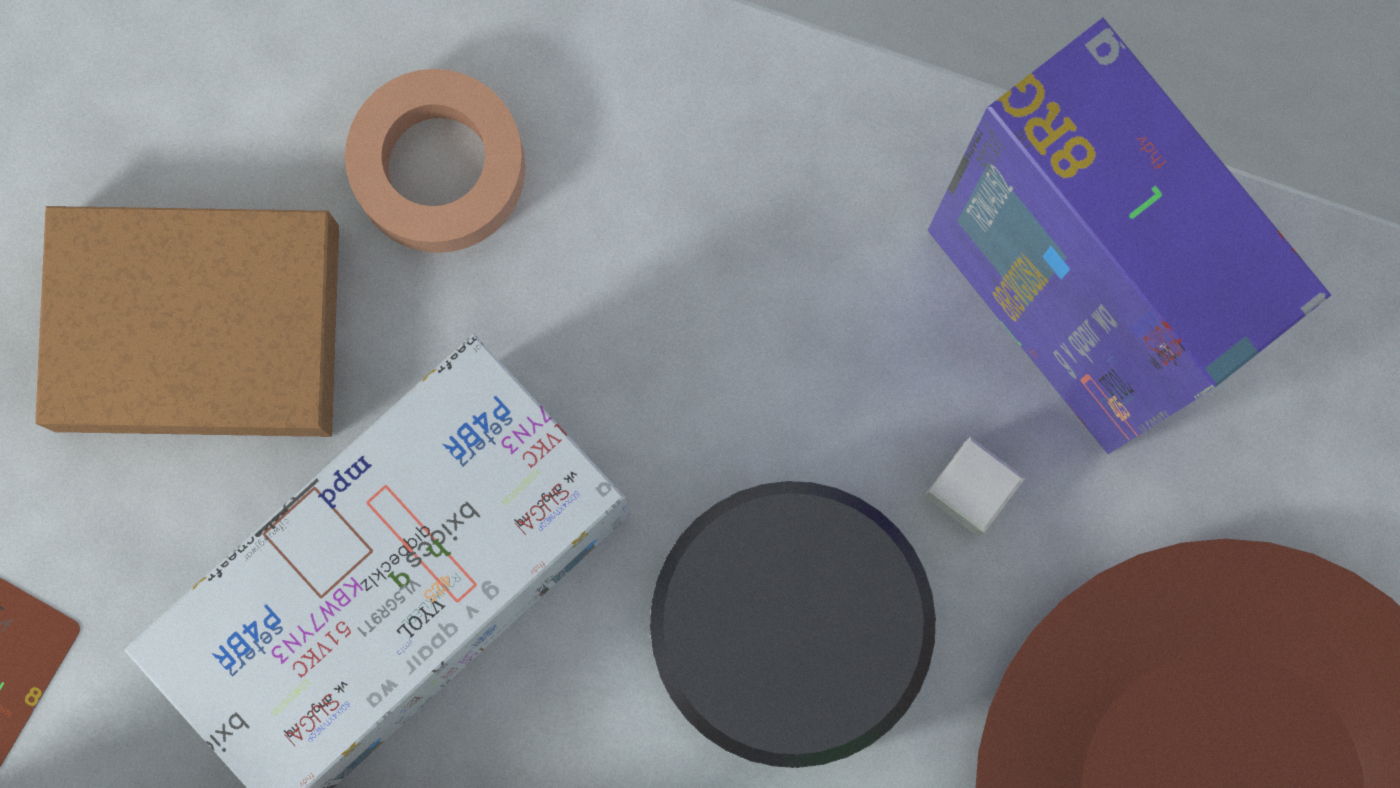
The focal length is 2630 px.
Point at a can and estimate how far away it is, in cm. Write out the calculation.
Location: (792, 624)
Endpoints: (793, 481), (793, 767)
Size in pixels = 767 - 481 = 286 px
Actual size ≈ 8.4 cm
Depth = focal length * actual size / size in pixels = 2630 * 8.4 / 286 = 77.2 cm
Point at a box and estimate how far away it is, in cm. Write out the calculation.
Location: (188, 321)
Endpoints: (40, 318), (335, 323)
Size in pixels = sqrt((335 - 40)^2 + (323 - 318)^2) = 295 px
Actual size ≈ 8.9 cm
Depth = focal length * actual size / size in pixels = 2630 * 8.9 / 295 = 79.3 cm
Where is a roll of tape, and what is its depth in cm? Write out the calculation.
Location: (411, 109)
Endpoints: (394, 78), (476, 242)
Size in pixels = sqrt((476 - 394)^2 + (242 - 78)^2) = 183 px
Actual size ≈ 5.7 cm
Depth = focal length * actual size / size in pixels = 2630 * 5.7 / 183 = 81.9 cm
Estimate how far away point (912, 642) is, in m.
0.776
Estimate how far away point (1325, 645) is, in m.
0.801
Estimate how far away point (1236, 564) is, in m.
0.798
